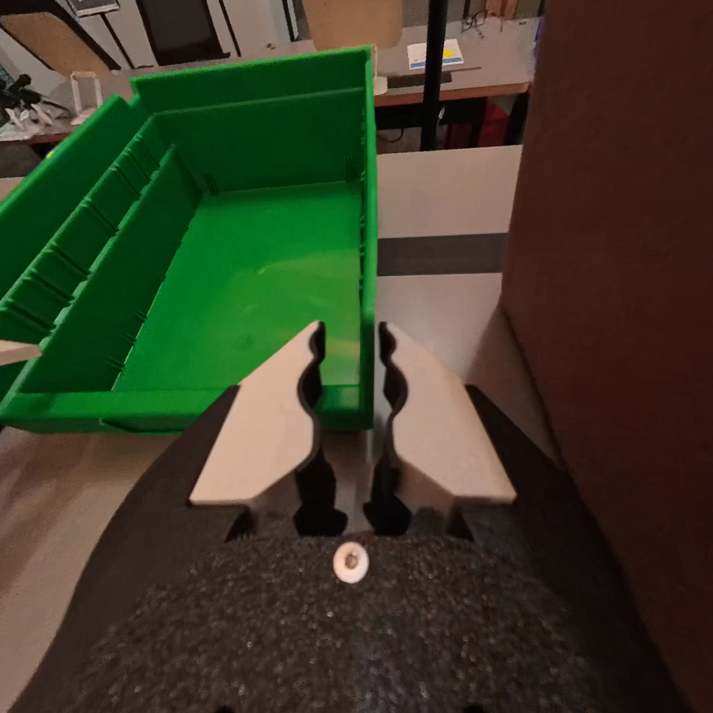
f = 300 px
Query: Would you say the tall brown cardboard box at pixel (617, 270) or the point at (312, 178) is farther from the camera?
Result: the point at (312, 178)
Query: Give me the depth of the point at (514, 219). (in cm)
Result: 15.5 cm
Query: Please give distance of the tall brown cardboard box at pixel (617, 270) from the point at (474, 494). (in cm)
Result: 8.1 cm
Query: Quick one: how much further out is the point at (141, 57) than the point at (474, 494)? (in cm)
Result: 304.6 cm
Query: Could you estimate how far the point at (116, 198) is from the camera? (in cm)
Result: 23.3 cm
Query: Is the point at (166, 114) nearer the camera than the point at (542, 138) is? True or false?
Result: false
